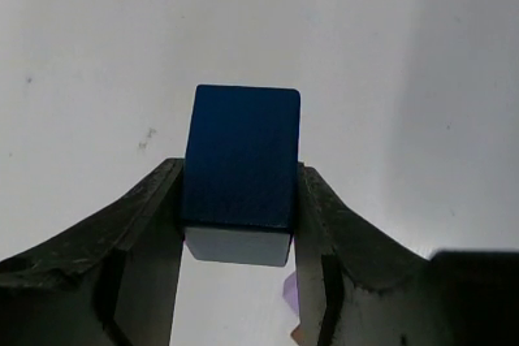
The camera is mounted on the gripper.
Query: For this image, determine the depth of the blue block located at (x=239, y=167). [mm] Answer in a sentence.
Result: The blue block located at (x=239, y=167) has a depth from the camera of 130 mm.
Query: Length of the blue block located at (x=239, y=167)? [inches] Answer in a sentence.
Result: The estimated length of the blue block located at (x=239, y=167) is 2.0 in.
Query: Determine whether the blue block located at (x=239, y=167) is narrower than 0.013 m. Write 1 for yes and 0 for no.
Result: 0
